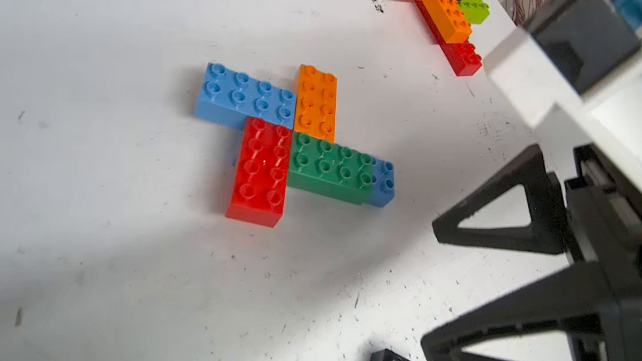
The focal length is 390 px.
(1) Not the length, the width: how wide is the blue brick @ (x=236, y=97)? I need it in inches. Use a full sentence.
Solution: The estimated width of the blue brick @ (x=236, y=97) is 1.4 in.
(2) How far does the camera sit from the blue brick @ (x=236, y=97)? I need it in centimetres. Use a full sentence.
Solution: The blue brick @ (x=236, y=97) lies at roughly 26.3 cm from the camera.
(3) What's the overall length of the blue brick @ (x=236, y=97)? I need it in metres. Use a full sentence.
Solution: End to end, the blue brick @ (x=236, y=97) spans about 0.062 m.
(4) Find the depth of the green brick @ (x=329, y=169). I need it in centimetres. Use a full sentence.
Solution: Relative to the camera, the green brick @ (x=329, y=169) sits at a depth of 27.2 cm.
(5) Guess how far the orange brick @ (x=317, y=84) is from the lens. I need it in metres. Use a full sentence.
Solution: From where the picture was taken, the orange brick @ (x=317, y=84) is about 0.306 m away.
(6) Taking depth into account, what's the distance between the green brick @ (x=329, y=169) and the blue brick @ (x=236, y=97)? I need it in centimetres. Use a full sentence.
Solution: Between the green brick @ (x=329, y=169) and the blue brick @ (x=236, y=97), the distance is 7.7 cm.
